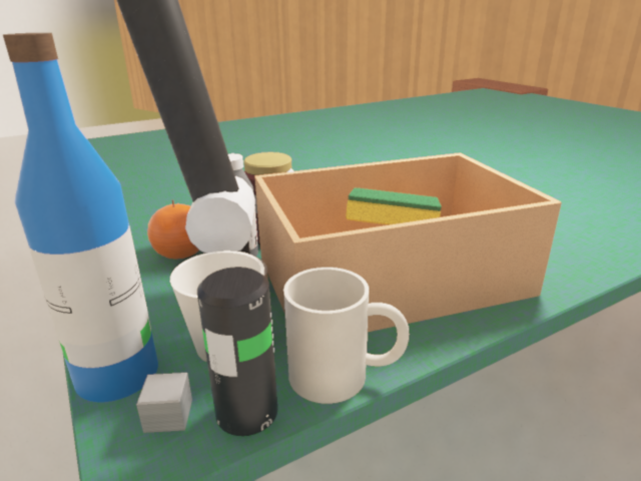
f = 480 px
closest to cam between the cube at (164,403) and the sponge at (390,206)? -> the cube
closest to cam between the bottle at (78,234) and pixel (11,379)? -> the bottle at (78,234)
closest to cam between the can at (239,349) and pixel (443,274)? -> the can at (239,349)
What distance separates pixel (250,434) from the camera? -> 386 mm
